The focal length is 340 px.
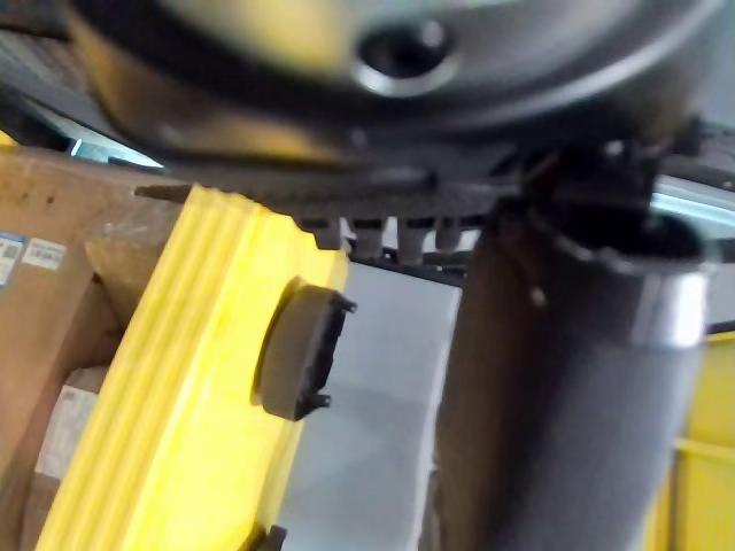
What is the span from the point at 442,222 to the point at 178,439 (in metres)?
0.20

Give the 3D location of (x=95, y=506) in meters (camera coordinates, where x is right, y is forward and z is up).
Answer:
(-0.155, 0.185, -0.113)

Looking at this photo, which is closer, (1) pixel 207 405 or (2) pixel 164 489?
(2) pixel 164 489

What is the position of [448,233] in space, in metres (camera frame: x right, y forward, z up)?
(0.020, 0.102, 0.019)

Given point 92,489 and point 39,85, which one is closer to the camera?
point 92,489

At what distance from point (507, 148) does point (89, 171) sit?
53.1 centimetres

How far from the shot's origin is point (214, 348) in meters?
0.22

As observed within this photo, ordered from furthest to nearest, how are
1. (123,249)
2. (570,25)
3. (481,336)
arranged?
(123,249)
(481,336)
(570,25)

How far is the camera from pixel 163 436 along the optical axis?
7.74 inches

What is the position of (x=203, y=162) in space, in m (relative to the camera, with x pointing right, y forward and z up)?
(-0.027, 0.053, 0.021)

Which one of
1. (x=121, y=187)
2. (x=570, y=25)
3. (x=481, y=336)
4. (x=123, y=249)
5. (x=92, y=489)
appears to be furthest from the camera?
(x=121, y=187)

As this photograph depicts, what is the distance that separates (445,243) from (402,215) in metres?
0.04

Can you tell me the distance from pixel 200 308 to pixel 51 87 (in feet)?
1.50

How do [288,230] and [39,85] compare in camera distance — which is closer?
[288,230]

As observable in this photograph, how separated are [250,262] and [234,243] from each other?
0.79 inches

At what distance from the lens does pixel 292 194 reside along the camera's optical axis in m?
0.06

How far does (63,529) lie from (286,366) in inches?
6.57

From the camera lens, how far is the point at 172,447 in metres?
0.20

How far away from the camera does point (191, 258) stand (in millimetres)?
217

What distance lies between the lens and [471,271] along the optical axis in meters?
0.07

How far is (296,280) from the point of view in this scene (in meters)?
0.37

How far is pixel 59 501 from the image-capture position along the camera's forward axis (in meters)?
0.19

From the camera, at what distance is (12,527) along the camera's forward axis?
1.069ft
